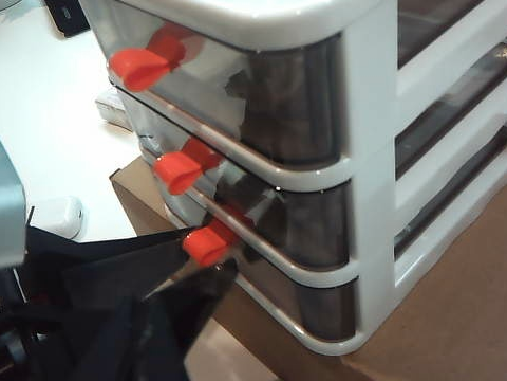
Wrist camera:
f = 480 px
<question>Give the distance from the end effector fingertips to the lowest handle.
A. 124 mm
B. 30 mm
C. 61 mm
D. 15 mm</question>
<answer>A</answer>
